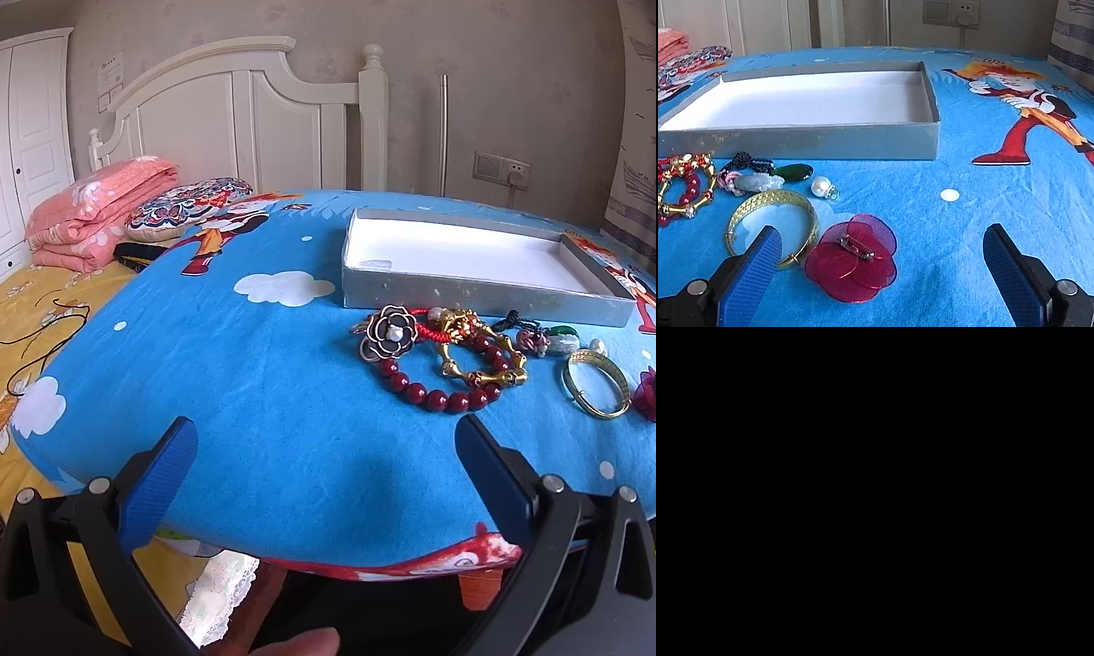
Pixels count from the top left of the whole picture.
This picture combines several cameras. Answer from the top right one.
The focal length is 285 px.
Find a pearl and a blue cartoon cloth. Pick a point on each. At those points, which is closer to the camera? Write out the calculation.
Pearl: at (819, 186), depth ≈ 18.2 cm
Blue cartoon cloth: at (1042, 220), depth ≈ 15.8 cm
Compare the depths: 15.8 < 18.2
Closer to the camera: blue cartoon cloth
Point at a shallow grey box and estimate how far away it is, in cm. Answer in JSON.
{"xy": [798, 137], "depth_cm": 21.0}
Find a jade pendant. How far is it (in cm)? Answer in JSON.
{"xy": [752, 181], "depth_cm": 17.6}
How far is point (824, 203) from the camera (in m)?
0.18
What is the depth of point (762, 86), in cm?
35.3
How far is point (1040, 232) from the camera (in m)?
0.15
